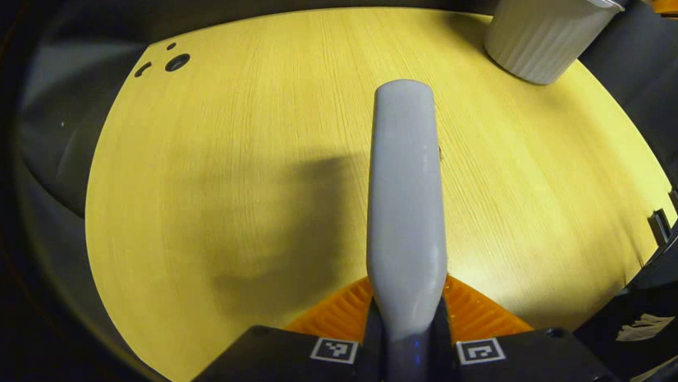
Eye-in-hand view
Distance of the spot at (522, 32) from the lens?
About 26.0 cm
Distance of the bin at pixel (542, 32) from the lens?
About 23.3 cm
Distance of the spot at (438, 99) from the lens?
About 31.5 cm
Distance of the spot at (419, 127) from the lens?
About 12.6 cm
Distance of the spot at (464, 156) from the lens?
About 28.2 cm
